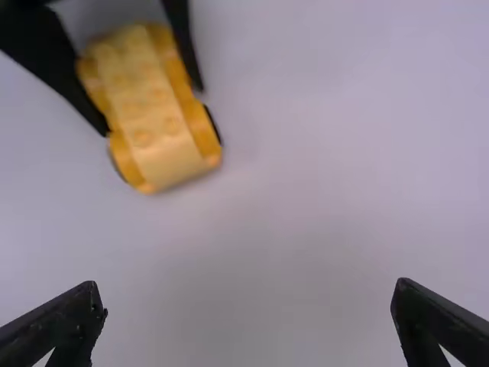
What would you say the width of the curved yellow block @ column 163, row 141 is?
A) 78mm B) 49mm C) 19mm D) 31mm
B
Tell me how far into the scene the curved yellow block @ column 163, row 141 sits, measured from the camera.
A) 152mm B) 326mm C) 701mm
A
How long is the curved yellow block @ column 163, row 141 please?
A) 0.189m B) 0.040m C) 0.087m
C
